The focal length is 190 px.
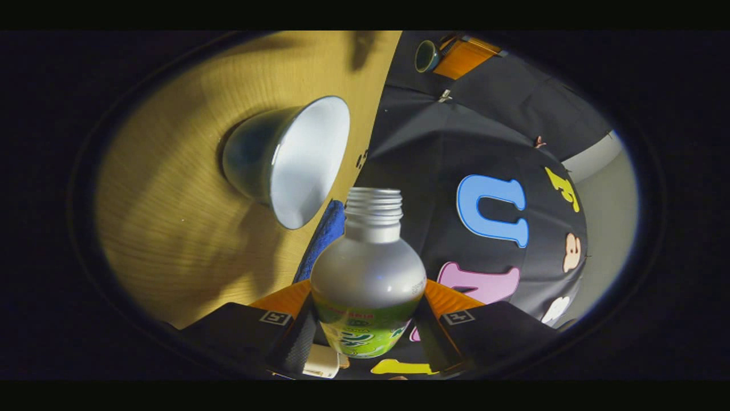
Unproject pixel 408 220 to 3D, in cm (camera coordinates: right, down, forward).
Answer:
(13.2, 3.0, 55.1)

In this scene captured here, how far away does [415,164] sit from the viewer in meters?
0.553

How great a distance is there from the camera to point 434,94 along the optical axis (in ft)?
1.570

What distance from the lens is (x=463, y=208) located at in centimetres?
49.9

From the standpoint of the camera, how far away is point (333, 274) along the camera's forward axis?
85mm

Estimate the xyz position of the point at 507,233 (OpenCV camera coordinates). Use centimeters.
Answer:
(46.4, 8.3, 45.9)

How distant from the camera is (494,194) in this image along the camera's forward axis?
47.6 centimetres

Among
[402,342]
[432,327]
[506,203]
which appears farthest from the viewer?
[506,203]

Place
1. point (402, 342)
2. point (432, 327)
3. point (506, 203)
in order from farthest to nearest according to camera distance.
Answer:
point (506, 203) > point (402, 342) > point (432, 327)

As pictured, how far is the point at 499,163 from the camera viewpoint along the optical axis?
1.610ft

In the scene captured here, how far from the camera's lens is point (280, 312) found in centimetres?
7.3

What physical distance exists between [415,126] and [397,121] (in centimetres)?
6.3

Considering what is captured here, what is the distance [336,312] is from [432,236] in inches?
18.72

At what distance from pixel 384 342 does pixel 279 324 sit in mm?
78

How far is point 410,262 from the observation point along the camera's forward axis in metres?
0.092

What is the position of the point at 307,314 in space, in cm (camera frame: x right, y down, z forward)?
(-3.3, 6.6, 8.3)

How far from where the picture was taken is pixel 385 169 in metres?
0.587

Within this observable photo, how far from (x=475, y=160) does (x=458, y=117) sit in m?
0.187

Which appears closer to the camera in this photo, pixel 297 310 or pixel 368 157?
pixel 297 310

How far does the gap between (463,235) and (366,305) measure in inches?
19.87

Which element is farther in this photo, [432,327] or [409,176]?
[409,176]

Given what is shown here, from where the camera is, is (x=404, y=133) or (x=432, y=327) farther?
(x=404, y=133)

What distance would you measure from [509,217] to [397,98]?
0.613 meters
